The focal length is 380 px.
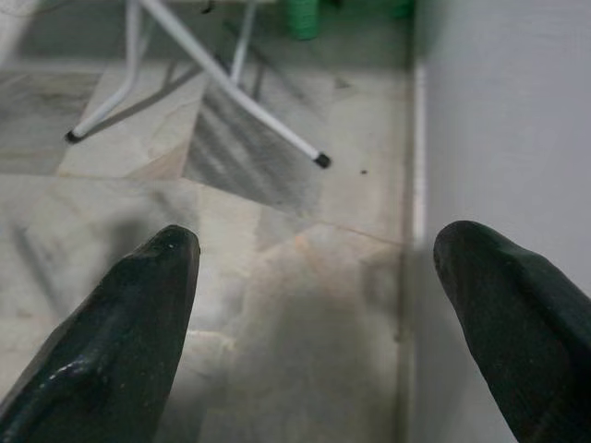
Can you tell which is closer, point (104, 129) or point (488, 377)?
point (488, 377)

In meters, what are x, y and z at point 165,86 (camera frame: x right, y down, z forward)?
(-0.320, -0.326, 0.921)

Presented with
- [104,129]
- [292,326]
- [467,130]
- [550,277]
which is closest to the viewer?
[550,277]

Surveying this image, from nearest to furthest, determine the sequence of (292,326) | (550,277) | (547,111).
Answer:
(550,277)
(547,111)
(292,326)

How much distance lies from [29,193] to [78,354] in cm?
97.5

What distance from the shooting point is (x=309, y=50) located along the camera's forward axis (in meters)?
0.928

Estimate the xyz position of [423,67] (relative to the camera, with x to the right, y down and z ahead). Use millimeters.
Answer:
(262, -306, 759)

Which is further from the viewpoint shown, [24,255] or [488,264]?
[24,255]

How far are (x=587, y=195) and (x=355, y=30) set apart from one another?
830 millimetres

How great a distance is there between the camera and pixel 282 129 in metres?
0.774

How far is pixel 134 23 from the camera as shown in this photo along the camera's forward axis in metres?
0.653

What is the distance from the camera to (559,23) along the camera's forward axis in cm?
29.6

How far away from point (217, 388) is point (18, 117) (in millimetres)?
818

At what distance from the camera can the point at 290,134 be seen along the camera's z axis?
775 millimetres

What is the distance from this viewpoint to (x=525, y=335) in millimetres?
65

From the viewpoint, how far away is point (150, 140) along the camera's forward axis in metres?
0.864

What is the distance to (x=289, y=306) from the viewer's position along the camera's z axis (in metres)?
0.704

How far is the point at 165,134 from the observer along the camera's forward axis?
2.845 ft

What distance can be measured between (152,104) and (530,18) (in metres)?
0.799

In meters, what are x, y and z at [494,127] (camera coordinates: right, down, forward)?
(0.215, -0.097, 0.400)

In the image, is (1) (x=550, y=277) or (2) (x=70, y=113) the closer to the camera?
(1) (x=550, y=277)

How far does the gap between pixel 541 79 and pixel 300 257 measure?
507 mm

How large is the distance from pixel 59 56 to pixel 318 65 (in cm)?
68.9
